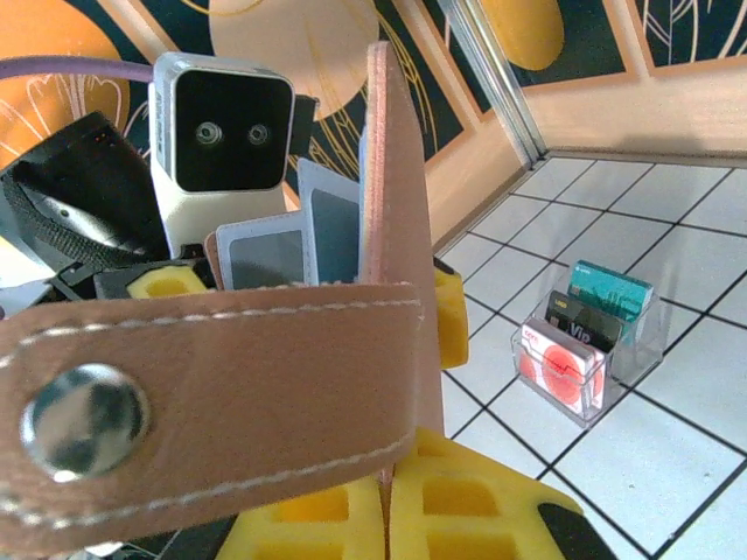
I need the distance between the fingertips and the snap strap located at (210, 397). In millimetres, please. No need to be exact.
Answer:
Approximately 51 mm.
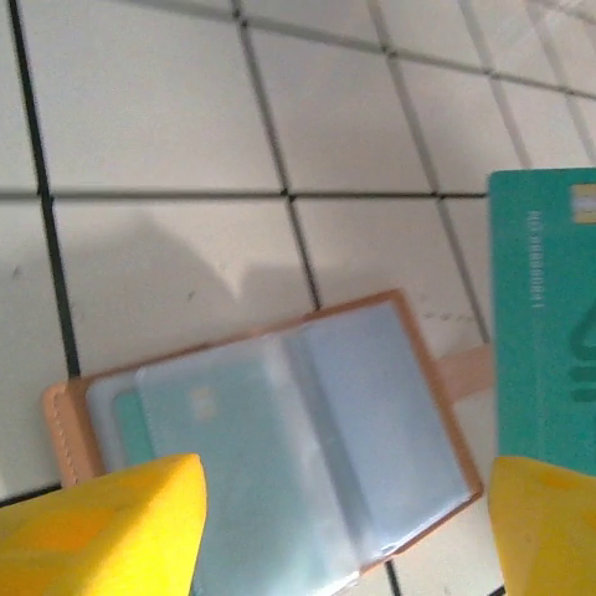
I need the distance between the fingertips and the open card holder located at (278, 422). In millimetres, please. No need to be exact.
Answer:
Approximately 98 mm.
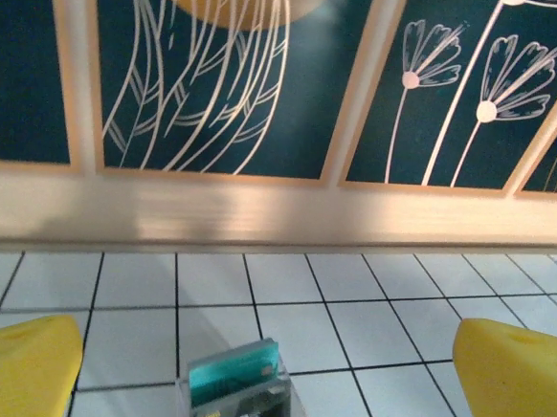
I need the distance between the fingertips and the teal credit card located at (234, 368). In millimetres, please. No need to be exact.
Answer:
Approximately 278 mm.
